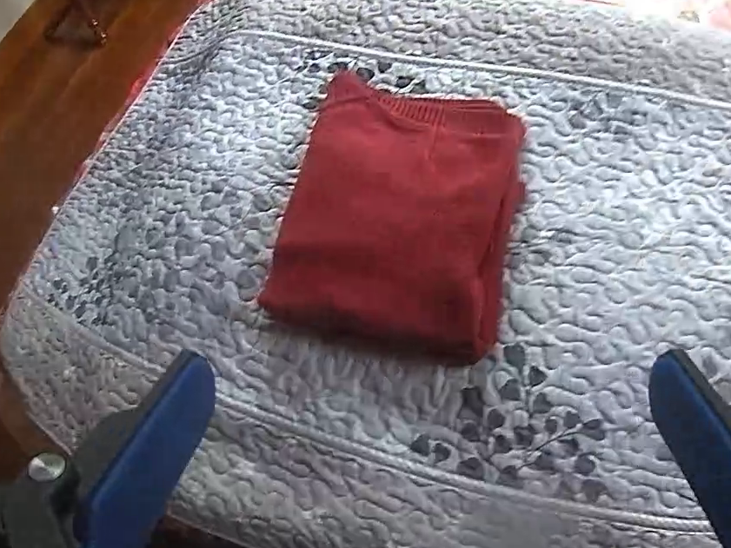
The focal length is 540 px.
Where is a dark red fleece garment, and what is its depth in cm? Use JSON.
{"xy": [408, 191], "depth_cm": 54.6}
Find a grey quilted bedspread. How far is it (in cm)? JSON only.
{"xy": [707, 183], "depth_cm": 55.0}
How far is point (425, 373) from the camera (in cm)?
49.7
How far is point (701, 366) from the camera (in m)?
0.46
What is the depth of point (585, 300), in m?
0.51
